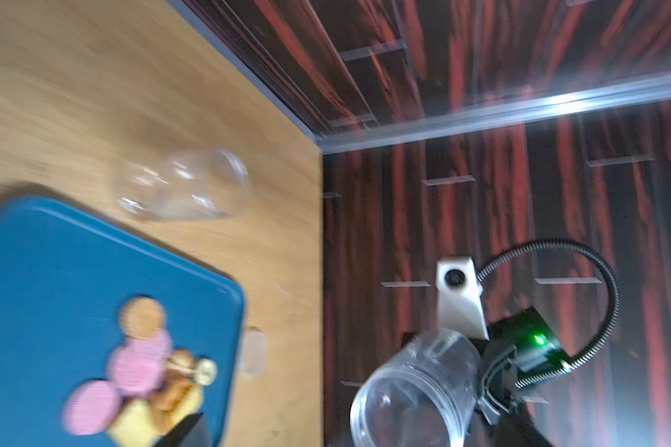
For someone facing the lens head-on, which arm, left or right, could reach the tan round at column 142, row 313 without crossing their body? right
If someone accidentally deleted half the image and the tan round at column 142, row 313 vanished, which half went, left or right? left
